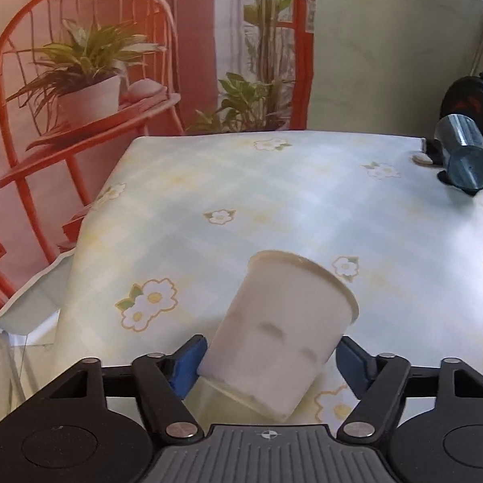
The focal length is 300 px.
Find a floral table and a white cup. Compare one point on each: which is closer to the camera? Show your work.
Floral table: pixel (316, 190), depth ≈ 27.6 cm
White cup: pixel (283, 328), depth ≈ 12.0 cm
Depths: 12.0 < 27.6
Closer to the camera: white cup
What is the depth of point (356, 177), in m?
0.295
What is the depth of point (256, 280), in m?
0.129
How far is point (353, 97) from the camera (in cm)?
114.3
